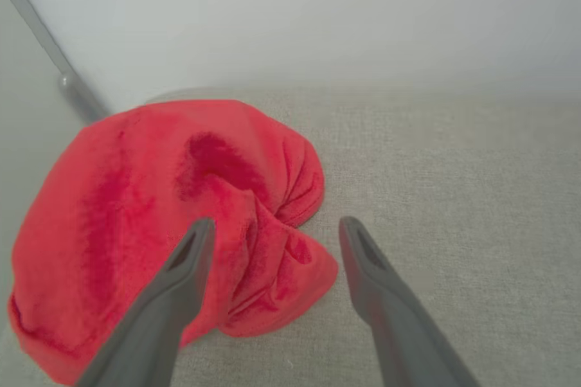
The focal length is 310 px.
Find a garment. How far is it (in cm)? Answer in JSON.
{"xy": [135, 209], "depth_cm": 15.4}
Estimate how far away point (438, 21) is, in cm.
41.9
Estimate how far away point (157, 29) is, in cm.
48.2
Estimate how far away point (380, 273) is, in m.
0.080
